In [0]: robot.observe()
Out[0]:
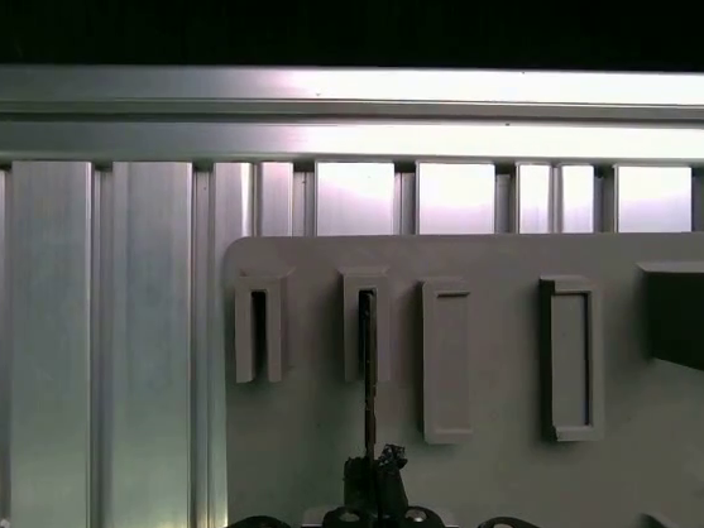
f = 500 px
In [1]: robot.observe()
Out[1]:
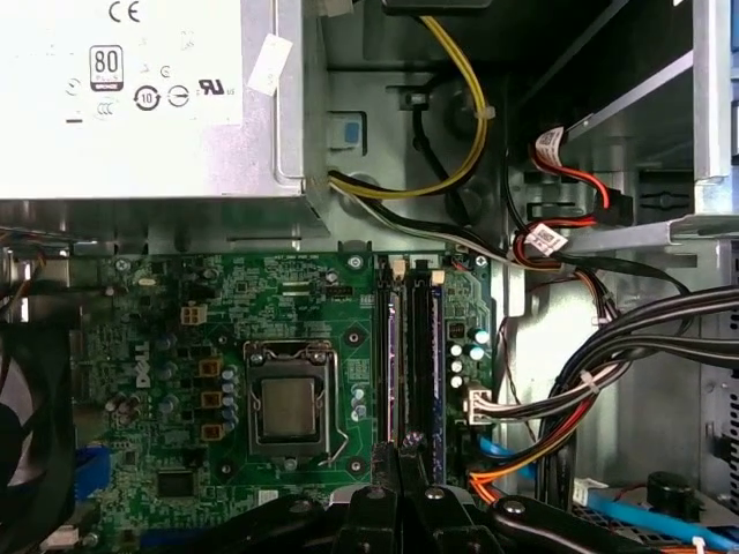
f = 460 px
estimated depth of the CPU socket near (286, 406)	26 cm
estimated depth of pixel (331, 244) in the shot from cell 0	19 cm
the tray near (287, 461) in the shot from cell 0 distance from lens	19 cm
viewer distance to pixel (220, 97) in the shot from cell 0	19 cm
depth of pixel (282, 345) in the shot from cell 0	17 cm
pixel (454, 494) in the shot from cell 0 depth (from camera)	19 cm
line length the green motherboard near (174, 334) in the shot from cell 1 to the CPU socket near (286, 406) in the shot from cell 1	8 cm
